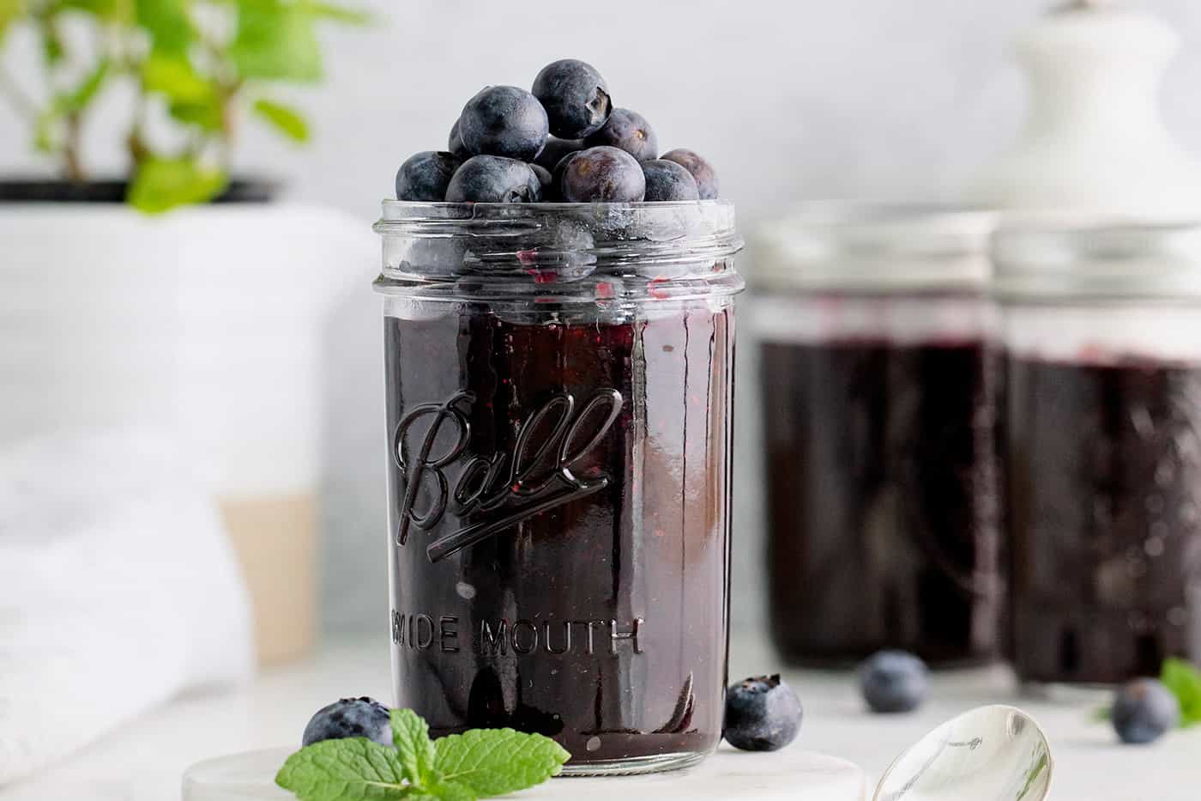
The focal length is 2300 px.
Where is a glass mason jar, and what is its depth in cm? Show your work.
Pixel: (564, 470)
Edge pixels: (549, 206), (578, 773)
Span in the image = √((578 − 549)² + (773 − 206)²) = 568 px
True span ≈ 11.6 cm
Depth = focal length × true span / span in the image = 2300 × 11.6 / 568 = 47.0 cm
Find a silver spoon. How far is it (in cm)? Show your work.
Pixel: (973, 761)
Edge pixels: (877, 785), (1050, 747)
Span in the image = √((1050 − 877)² + (785 − 747)²) = 177 px
True span ≈ 3.9 cm
Depth = focal length × true span / span in the image = 2300 × 3.9 / 177 = 50.7 cm
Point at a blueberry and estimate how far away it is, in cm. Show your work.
Pixel: (494, 182)
Edge pixels: (450, 182), (540, 185)
Span in the image = √((540 − 450)² + (185 − 182)²) = 90 px
True span ≈ 1.8 cm
Depth = focal length × true span / span in the image = 2300 × 1.8 / 90 = 46.0 cm
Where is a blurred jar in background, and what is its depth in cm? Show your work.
Pixel: (879, 432)
Edge pixels: (872, 209), (890, 645)
Span in the image = √((890 − 872)² + (645 − 209)²) = 436 px
True span ≈ 13.2 cm
Depth = focal length × true span / span in the image = 2300 × 13.2 / 436 = 69.6 cm
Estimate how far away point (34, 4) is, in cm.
73.7
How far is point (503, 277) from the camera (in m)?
0.463
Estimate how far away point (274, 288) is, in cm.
70.9
